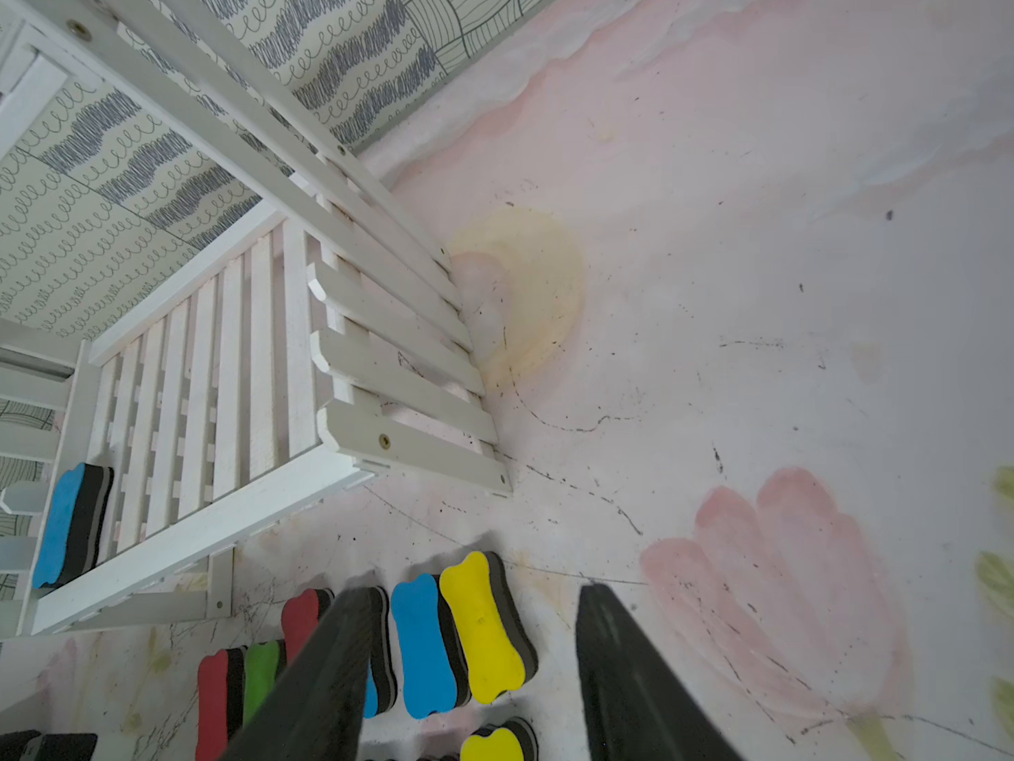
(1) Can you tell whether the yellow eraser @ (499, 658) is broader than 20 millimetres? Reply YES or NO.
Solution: YES
